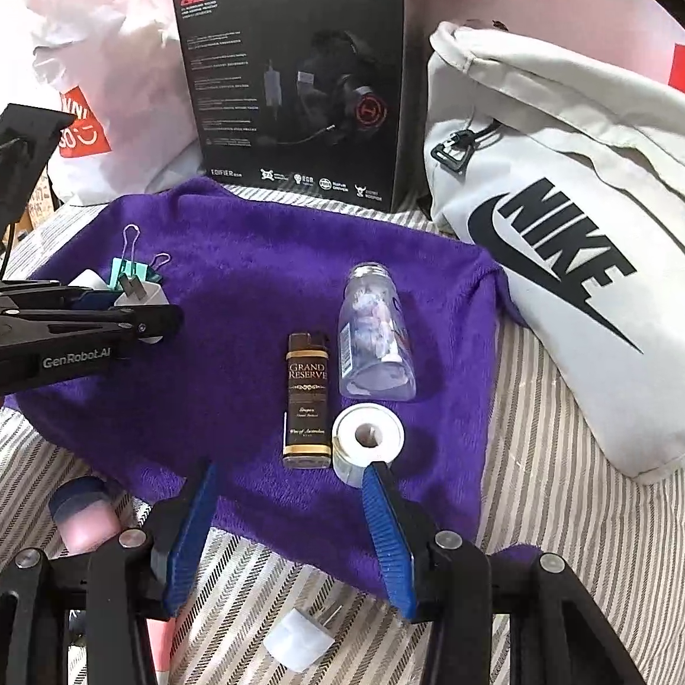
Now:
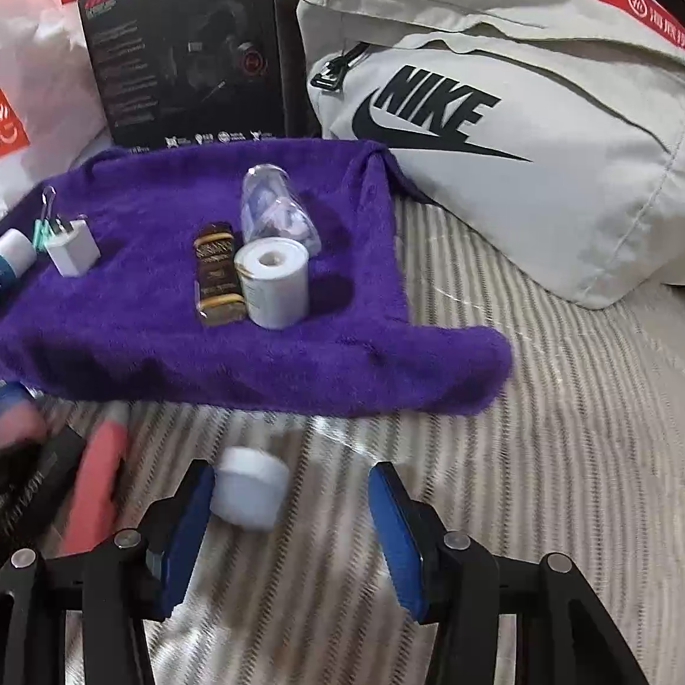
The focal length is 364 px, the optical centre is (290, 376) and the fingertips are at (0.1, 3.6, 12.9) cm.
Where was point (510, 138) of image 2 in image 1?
[630, 318]
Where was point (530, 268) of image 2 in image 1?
[601, 439]
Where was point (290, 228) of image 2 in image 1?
[387, 357]
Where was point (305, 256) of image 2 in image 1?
[401, 436]
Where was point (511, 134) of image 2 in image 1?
[633, 314]
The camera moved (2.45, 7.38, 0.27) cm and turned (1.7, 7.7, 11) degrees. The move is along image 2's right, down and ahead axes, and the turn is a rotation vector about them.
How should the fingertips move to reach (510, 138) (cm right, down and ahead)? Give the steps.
In image 1: (630, 318)
Lens distortion: too large to triangulate
Depth by eye: about 13.8 cm
Right of the camera: about 11.8 cm
Down from the camera: about -12.8 cm
From the fingertips = (right, down, depth) - fingertips = (11.8, -12.8, 13.8) - (0.1, 3.6, 12.9) = (11.7, -16.4, 0.9) cm
Would closing now pinch that exact spot? no
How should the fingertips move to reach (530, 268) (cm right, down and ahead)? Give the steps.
In image 1: (601, 439)
Lens distortion: too large to triangulate
Depth by eye: about 17.8 cm
Right of the camera: about 14.5 cm
Down from the camera: about -6.5 cm
From the fingertips = (right, down, depth) - fingertips = (14.5, -6.5, 17.8) - (0.1, 3.6, 12.9) = (14.4, -10.1, 4.9) cm
Would closing now pinch that exact spot? no
